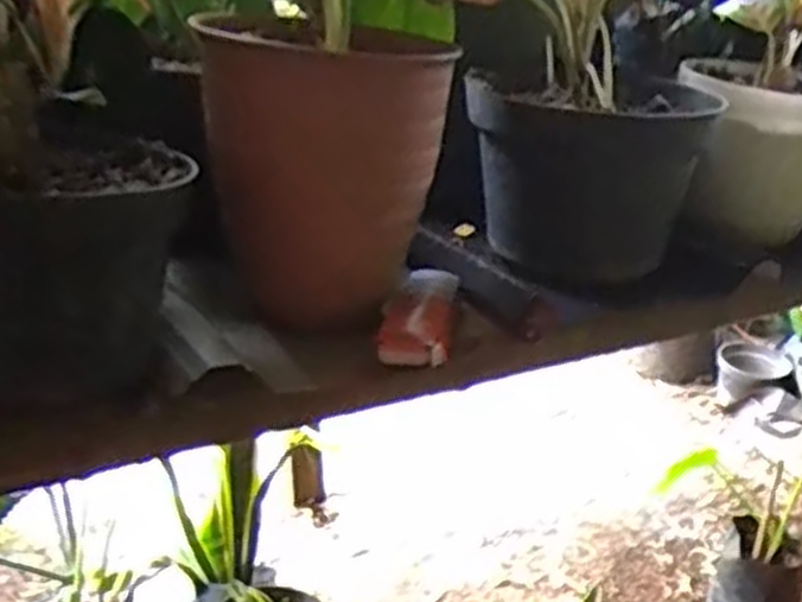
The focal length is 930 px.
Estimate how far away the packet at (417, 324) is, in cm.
68.6
